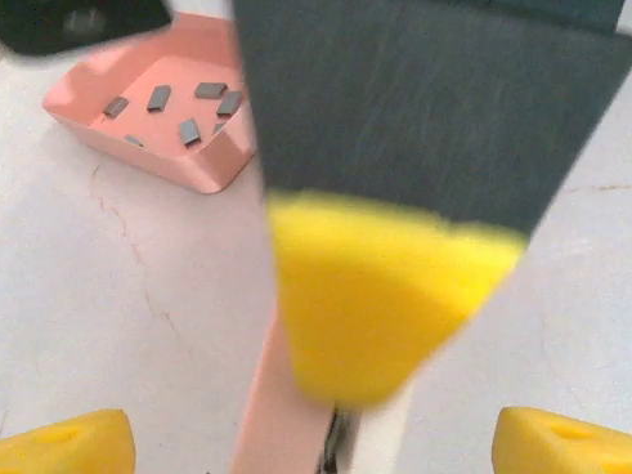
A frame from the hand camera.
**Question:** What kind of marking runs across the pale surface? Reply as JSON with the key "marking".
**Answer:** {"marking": "thin brownish crack-like veins"}

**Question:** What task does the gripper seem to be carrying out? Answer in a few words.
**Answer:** Handling small pieces on a tabletop

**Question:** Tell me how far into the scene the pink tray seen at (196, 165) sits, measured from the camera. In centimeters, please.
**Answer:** 31.5 cm

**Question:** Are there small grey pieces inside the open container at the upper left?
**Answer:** Yes, several grey pieces

